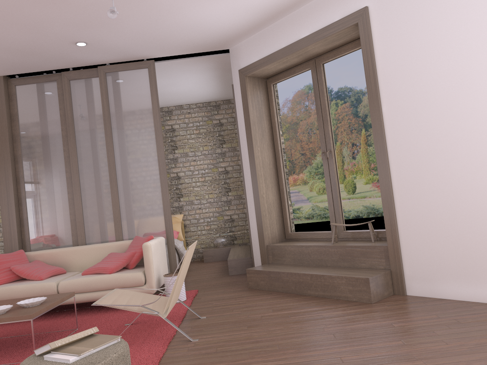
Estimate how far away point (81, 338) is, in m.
2.448
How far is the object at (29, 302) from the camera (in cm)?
375.6
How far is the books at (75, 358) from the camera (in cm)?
245.2
